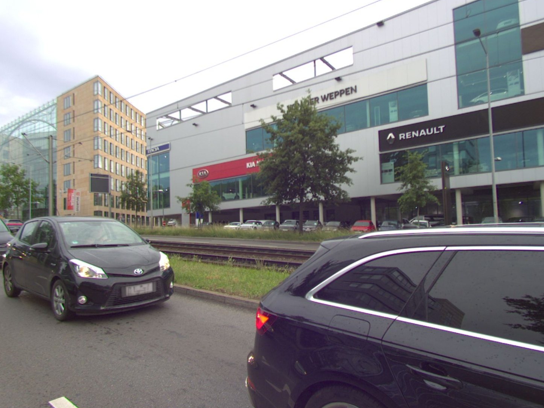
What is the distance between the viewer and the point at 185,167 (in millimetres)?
55329

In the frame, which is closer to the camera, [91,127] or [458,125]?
[458,125]

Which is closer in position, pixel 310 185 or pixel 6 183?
pixel 310 185

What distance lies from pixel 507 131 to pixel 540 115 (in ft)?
7.66

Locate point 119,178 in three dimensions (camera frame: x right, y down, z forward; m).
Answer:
(-32.39, -5.21, 79.52)

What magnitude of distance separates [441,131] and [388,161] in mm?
11767

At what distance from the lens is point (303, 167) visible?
27959 mm

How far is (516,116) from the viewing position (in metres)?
29.5

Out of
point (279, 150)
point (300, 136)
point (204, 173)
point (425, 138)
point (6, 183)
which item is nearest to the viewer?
point (300, 136)

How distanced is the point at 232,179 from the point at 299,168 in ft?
74.8

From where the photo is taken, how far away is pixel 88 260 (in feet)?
17.3

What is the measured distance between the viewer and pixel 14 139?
2628cm

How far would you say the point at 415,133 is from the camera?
113 ft

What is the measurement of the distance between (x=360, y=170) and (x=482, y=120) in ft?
37.1

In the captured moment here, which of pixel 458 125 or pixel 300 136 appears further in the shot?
pixel 458 125

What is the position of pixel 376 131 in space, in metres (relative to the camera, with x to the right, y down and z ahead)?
(10.25, -6.91, 36.74)

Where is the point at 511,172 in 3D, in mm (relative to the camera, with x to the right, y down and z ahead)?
(18860, -2454, 29655)

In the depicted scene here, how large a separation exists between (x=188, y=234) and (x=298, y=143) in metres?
16.7

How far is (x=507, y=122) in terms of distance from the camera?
29896 mm

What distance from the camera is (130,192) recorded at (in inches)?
1823

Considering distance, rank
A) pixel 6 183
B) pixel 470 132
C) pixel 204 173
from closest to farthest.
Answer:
pixel 470 132 → pixel 204 173 → pixel 6 183

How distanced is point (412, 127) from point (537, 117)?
30.8 feet

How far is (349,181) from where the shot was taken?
32412 mm
